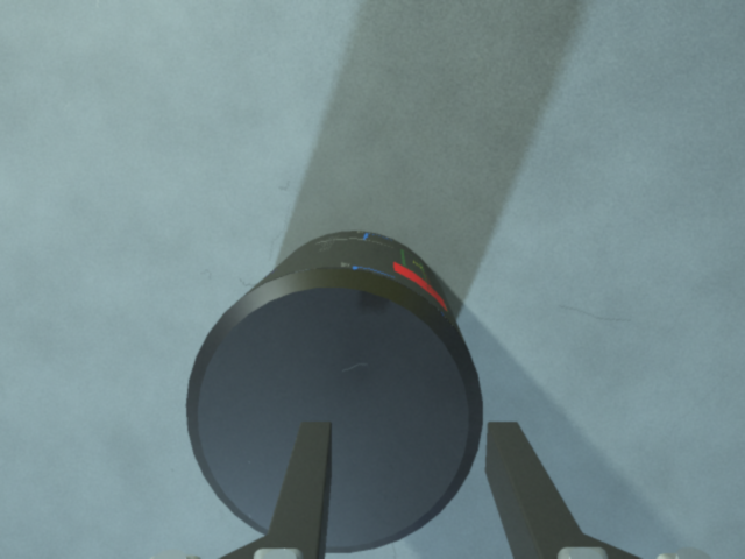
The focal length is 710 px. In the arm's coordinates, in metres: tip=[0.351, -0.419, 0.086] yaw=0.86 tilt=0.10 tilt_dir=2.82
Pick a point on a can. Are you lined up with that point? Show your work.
Can: pixel (346, 372)
Where the gripper would land: (406, 408)
Gap right in the picture ~ -0.015 m
Gap up in the picture ~ 0.008 m
Picture right, in the arm's axes = (cos(yaw), sin(yaw)) = (cos(0.86), sin(0.86)) = (0.652, 0.758)
Picture up, in the arm's axes = (-sin(yaw), cos(yaw)) = (-0.758, 0.652)
Move = gap right * picture right + gap up * picture up = -0.015 * (0.652, 0.758) + 0.008 * (-0.758, 0.652) = (-0.016, -0.006) m
Goal = tip + move = (0.351, -0.419) + (-0.016, -0.006) = (0.335, -0.425) m
Distance to move = sqrt((-0.016)**2 + (-0.006)**2) = 0.017 m
Lined up (within 0.02 m)? 0.017 < 0.02, so yes
